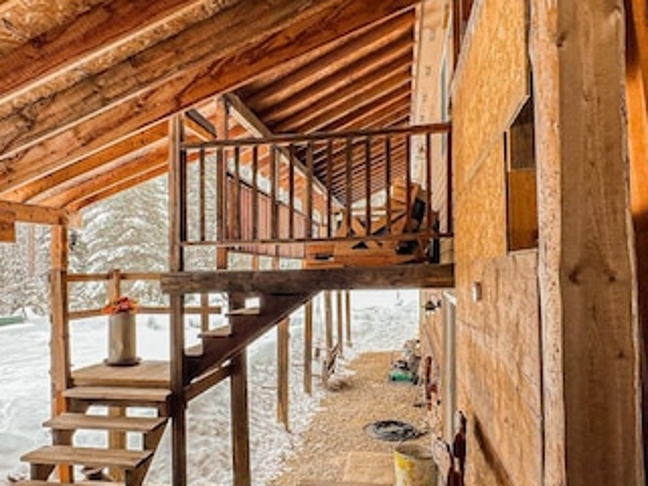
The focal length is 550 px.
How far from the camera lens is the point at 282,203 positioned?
37.0 feet

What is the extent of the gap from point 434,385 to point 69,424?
585cm

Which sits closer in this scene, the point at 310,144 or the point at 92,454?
the point at 92,454

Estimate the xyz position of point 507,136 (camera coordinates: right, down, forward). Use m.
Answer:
(0.60, -0.34, 1.89)

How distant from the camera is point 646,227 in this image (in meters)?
1.69

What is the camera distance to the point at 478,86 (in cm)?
258

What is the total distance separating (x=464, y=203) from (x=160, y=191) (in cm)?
2322

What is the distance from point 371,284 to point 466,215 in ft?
4.45

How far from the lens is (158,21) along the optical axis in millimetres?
2999

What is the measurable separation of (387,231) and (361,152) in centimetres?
600

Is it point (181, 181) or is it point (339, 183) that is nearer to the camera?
point (181, 181)

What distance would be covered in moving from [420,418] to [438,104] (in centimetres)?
547

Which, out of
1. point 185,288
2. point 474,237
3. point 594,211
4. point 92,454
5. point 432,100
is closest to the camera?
point 594,211

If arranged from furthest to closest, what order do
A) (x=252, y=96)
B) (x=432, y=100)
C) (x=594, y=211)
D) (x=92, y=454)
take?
(x=432, y=100) → (x=252, y=96) → (x=92, y=454) → (x=594, y=211)

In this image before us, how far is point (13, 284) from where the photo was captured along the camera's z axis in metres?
21.3

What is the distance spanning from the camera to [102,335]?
60.4 ft

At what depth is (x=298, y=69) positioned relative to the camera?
6.31 metres

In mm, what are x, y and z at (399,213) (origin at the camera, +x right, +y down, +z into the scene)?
(631, -237, 4777)

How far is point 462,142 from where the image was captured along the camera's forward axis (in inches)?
132

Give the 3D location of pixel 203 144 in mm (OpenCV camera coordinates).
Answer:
(-959, -761, 4350)

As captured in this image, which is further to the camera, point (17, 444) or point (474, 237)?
point (17, 444)

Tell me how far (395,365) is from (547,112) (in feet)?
40.9

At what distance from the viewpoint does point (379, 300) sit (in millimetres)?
30461
